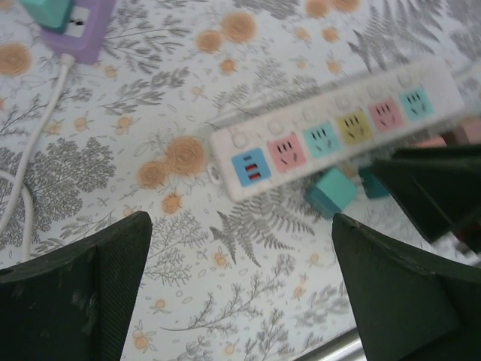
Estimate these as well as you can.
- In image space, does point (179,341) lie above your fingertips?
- no
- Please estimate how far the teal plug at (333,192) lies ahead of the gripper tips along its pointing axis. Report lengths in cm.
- approximately 11.7 cm
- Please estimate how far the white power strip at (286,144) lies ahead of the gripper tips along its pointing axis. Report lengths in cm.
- approximately 15.4 cm
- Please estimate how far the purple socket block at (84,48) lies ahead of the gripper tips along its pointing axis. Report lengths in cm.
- approximately 22.3 cm
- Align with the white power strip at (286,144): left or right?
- right
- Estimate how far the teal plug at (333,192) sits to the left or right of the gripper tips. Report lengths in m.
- right 0.102 m
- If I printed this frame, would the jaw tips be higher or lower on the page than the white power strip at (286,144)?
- lower
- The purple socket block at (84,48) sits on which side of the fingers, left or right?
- left
